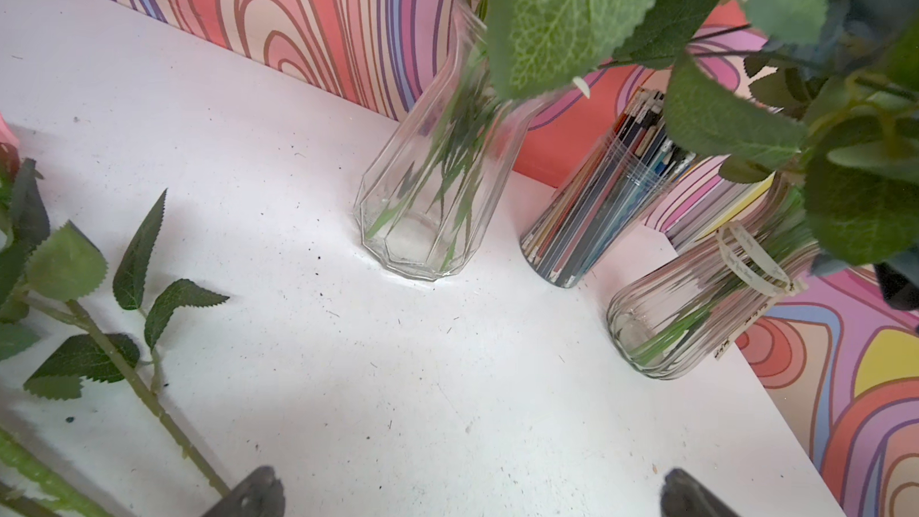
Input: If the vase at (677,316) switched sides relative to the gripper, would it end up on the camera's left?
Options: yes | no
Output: yes
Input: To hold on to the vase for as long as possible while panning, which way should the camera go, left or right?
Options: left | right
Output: right
